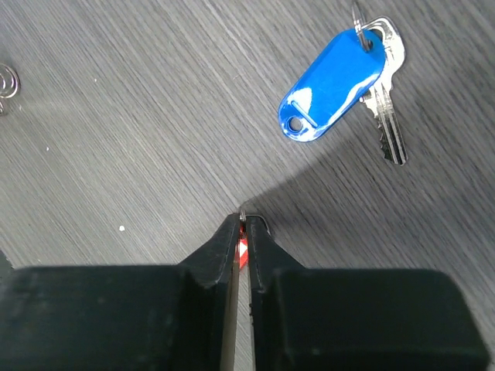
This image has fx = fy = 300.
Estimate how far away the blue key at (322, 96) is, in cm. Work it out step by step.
Real size ≈ 4.9 cm
Opposite edges: (288, 137), (375, 35)
Apparent size = √((375 - 288)² + (137 - 35)²) = 134 px
Depth = focal length · real size / apparent size = 300 · 4.9 / 134 = 11.0 cm
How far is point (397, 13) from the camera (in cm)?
10.2
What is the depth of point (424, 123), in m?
0.110
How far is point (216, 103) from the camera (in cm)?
14.5
